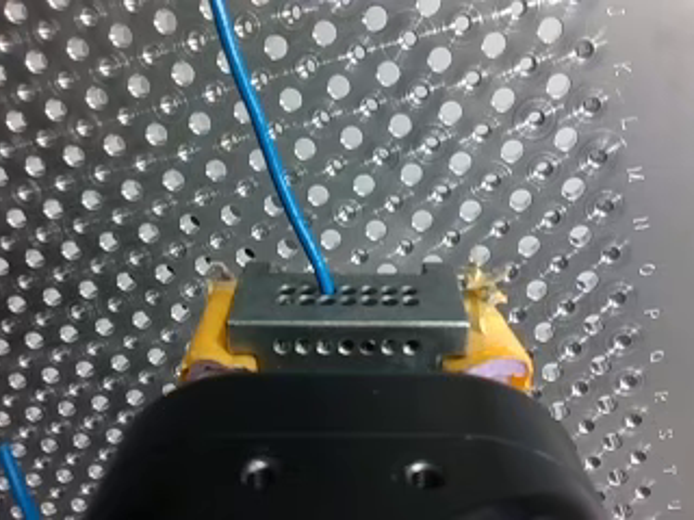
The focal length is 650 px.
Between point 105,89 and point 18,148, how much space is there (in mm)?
52

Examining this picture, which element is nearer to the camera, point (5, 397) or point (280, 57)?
point (280, 57)

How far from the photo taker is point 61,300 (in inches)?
12.27

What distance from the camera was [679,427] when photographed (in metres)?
0.29

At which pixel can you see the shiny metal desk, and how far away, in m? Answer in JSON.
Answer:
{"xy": [50, 217], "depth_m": 0.296}

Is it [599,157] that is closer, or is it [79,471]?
[599,157]

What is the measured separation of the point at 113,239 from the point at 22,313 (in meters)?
0.07

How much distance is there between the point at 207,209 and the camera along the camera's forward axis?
282 millimetres

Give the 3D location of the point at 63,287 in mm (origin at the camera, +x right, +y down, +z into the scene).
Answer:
(-134, 13, 309)

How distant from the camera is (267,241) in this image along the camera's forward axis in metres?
0.28

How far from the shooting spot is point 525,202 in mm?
260

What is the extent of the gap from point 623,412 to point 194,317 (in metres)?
0.20

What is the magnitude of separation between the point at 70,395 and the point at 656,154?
29.3 cm

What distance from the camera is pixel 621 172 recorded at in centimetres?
25.0

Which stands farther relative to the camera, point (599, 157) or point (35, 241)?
point (35, 241)

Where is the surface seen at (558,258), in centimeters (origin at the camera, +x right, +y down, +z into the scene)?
(8.7, 0.0, 26.8)

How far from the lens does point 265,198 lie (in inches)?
10.87

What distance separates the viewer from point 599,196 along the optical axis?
0.25 m
